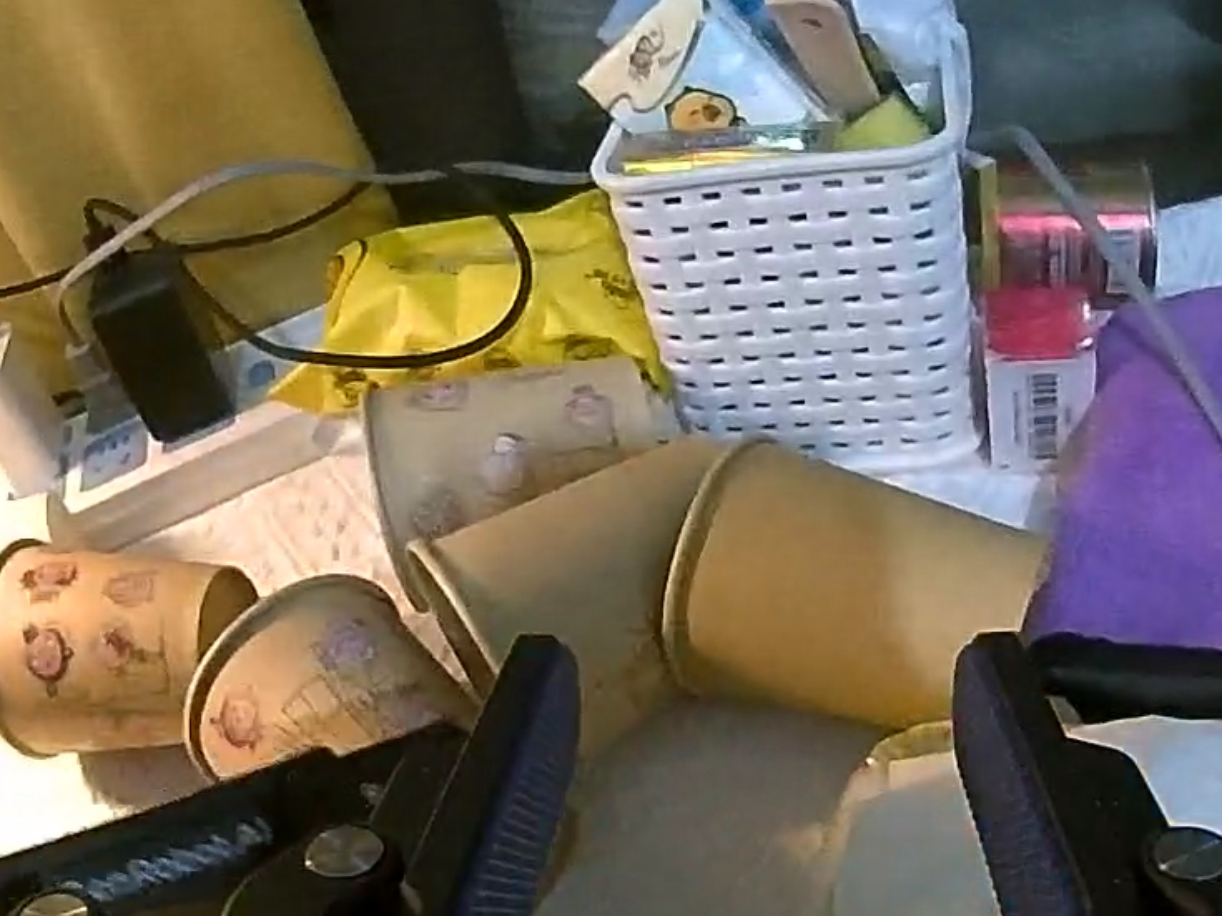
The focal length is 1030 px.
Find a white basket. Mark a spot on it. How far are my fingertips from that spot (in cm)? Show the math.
Where the fingertips would meet: at (773, 674), depth ~ 12.9 cm
White basket: at (800, 288), depth ~ 28.4 cm
Forward = object depth - fingertip depth = 28.4 - 12.9 = 15.5 cm
Right of the fingertips ~ 0.9 cm
Down from the fingertips ~ -6.5 cm
Straight-line distance = sqrt(forward**2 + right**2 + down**2) = sqrt(15.5**2 + 0.9**2 + (-6.5)**2) = 16.8 cm
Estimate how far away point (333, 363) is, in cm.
32.7
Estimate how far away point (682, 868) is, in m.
0.234
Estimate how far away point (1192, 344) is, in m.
0.283
